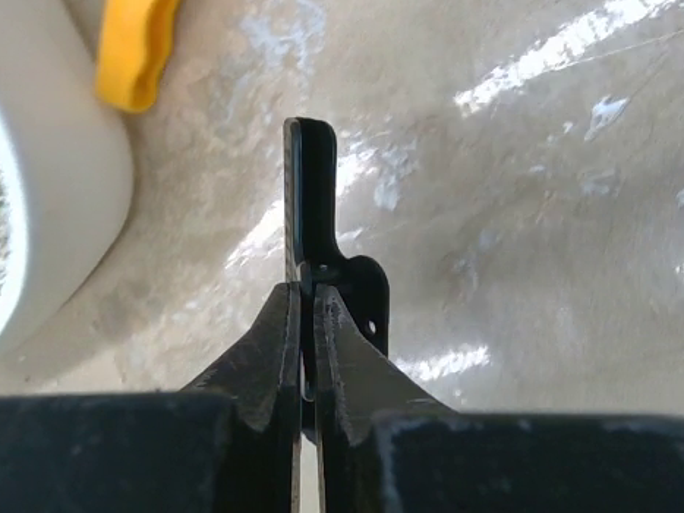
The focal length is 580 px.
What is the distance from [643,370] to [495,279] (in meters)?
0.054

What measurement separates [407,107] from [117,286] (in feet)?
0.581

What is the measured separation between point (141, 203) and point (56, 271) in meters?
0.060

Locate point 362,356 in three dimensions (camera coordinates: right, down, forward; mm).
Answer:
(3, 16, 96)

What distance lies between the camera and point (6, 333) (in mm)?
218

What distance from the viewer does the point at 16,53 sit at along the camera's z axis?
200 millimetres

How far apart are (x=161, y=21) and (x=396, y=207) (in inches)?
4.70

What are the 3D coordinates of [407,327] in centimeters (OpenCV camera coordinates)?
(2.5, 2.7, 22.3)

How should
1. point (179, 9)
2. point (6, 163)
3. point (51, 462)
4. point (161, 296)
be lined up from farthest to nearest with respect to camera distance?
point (161, 296) → point (179, 9) → point (6, 163) → point (51, 462)

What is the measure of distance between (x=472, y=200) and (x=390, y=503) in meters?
0.176

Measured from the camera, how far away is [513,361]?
0.208m

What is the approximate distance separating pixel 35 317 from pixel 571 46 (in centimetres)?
23.1

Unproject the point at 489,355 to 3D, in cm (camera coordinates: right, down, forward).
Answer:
(5.3, 3.5, 21.2)

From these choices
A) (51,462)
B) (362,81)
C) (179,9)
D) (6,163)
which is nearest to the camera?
(51,462)

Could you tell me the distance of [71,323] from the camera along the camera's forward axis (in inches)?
12.38

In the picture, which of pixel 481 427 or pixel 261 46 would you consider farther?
pixel 261 46

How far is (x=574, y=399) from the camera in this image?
0.202 m

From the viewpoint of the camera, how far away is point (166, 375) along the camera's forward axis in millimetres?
289

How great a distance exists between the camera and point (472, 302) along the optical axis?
0.210 metres

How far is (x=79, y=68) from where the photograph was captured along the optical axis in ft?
0.779

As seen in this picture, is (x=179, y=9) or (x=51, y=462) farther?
(x=179, y=9)

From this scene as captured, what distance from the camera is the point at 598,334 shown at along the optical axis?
0.193m

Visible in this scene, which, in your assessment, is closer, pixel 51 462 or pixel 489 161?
pixel 51 462
